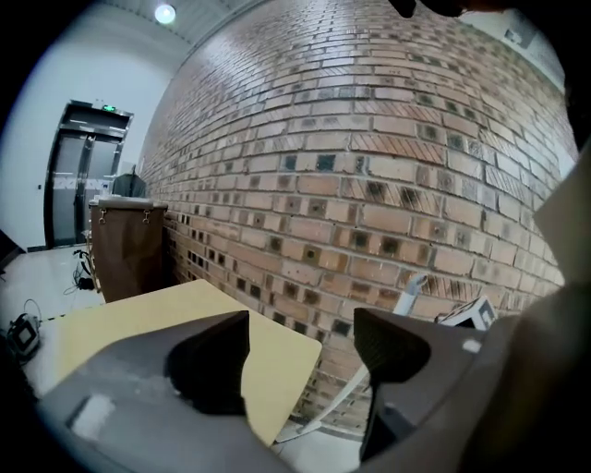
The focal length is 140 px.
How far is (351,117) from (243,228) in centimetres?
46.4

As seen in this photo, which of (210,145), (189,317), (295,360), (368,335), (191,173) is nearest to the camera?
(368,335)

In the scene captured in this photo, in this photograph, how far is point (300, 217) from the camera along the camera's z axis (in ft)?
1.198

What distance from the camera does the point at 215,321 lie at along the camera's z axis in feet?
0.211

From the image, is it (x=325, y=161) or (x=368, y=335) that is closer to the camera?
(x=368, y=335)

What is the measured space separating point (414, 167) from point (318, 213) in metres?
0.257

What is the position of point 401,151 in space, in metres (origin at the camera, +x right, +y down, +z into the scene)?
(0.236, -0.206, 0.250)

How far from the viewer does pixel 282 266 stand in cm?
39.8

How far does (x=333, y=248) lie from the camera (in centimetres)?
33.5

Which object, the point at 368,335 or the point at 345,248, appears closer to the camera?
the point at 368,335

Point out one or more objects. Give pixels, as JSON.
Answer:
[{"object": "white bar", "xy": [410, 290]}]

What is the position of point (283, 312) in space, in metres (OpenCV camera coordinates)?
(-0.053, 0.229, 0.409)

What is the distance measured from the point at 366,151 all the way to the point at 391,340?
1.215ft

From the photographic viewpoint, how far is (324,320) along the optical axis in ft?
1.166

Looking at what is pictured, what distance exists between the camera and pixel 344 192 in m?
0.314

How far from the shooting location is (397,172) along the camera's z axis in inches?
10.28

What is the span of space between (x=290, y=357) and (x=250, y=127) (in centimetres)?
74.9

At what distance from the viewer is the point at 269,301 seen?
42.7 cm
